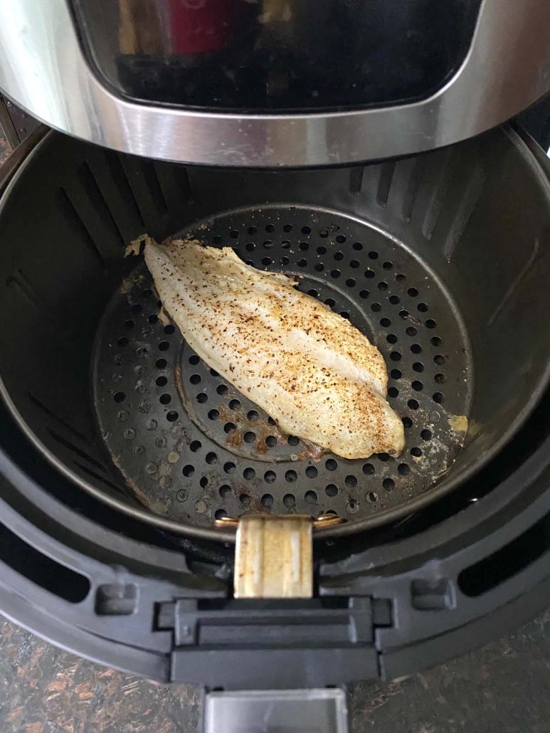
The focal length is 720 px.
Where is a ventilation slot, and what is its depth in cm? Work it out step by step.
Pixel: (99, 203)
Opposite edges: (80, 166), (121, 246)
Span in the image = √((121 − 80)² + (246 − 166)²) = 90 px
Physical span ≈ 4.4 cm
Depth = focal length × physical span ÷ span in the image = 720 × 4.4 ÷ 90 = 35.2 cm
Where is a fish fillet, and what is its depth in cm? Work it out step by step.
Pixel: (279, 349)
Opposite edges: (147, 241), (403, 447)
Span in the image = √((403 − 147)² + (447 − 241)²) = 329 px
Physical span ≈ 15.9 cm
Depth = focal length × physical span ÷ span in the image = 720 × 15.9 ÷ 329 = 34.8 cm
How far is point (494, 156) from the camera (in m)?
0.313
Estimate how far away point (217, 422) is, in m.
0.338
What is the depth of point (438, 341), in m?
0.352
